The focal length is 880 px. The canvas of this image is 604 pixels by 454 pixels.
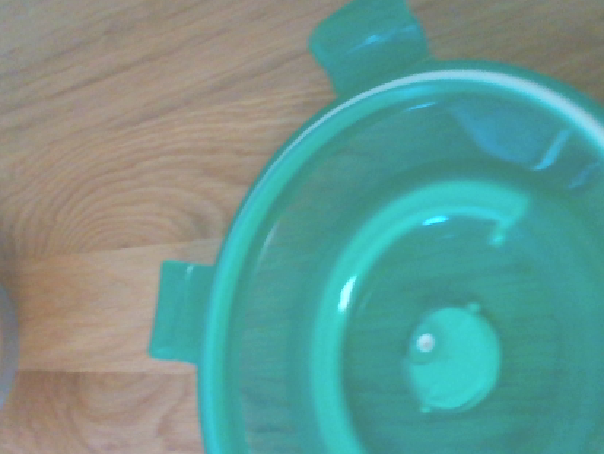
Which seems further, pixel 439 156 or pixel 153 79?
pixel 153 79

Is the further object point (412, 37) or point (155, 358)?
point (155, 358)

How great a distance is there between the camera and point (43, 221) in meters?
0.398

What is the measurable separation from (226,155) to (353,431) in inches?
4.47

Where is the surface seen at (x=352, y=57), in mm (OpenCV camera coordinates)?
(16, -54, 282)

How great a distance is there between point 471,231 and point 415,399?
53mm

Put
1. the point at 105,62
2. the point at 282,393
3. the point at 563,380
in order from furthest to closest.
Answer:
the point at 105,62
the point at 282,393
the point at 563,380

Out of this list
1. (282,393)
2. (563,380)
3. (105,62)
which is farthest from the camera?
(105,62)

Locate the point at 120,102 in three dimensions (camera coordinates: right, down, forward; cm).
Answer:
(-7.6, -5.2, 37.1)

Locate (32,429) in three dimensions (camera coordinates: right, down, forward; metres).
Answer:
(-0.118, 0.089, 0.389)

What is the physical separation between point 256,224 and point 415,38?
7.6cm

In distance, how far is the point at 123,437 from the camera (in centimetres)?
35.1

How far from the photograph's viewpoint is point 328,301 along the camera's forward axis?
0.922 ft

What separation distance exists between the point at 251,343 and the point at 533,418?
101mm

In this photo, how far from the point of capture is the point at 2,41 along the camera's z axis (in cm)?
43.1

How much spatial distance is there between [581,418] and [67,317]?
22.8 cm

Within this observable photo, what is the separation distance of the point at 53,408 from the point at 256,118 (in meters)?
0.160

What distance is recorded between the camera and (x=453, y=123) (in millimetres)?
254

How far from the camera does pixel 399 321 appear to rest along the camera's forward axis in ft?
0.884

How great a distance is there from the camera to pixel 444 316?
0.258m

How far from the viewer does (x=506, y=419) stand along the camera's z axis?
0.804 ft

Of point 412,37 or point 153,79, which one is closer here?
point 412,37

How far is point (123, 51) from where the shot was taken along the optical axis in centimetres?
37.2
